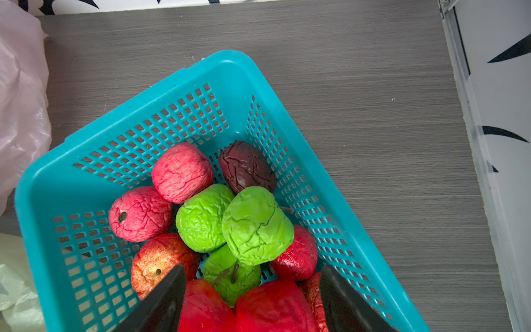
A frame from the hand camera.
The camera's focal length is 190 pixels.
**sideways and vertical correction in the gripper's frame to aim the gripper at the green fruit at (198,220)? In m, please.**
Move 0.064 m to the left and 0.045 m down.

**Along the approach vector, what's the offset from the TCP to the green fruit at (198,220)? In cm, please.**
Approx. 8.7 cm.

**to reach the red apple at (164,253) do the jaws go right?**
No.

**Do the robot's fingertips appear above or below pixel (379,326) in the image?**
The robot's fingertips appear above pixel (379,326) in the image.

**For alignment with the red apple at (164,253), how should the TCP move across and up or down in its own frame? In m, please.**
The alignment correction needed for the red apple at (164,253) in the gripper's frame is 0.101 m to the left and 0.077 m down.

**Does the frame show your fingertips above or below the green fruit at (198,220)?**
The fingertips appear below the green fruit at (198,220) in the frame.

